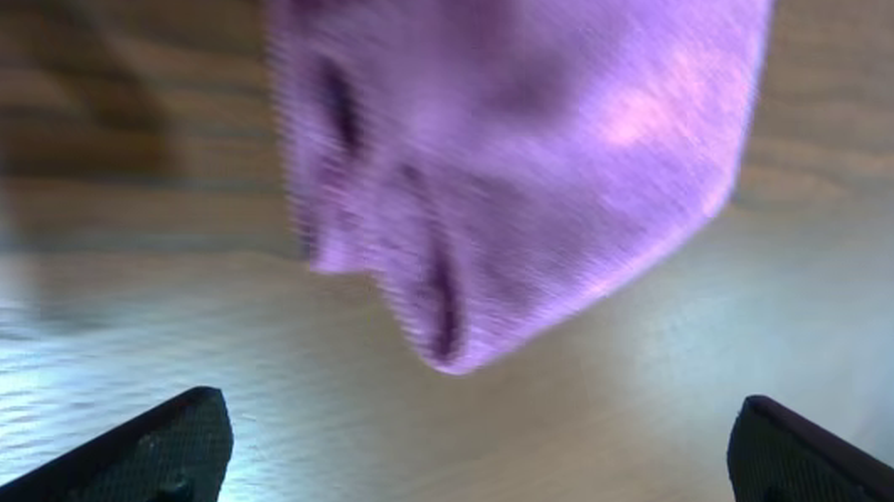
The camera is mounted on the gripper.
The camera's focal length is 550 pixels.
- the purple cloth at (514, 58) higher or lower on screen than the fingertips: Higher.
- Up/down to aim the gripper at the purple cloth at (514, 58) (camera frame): Up.
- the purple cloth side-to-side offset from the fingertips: Right by 1.0 cm.
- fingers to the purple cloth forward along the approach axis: 6.3 cm.
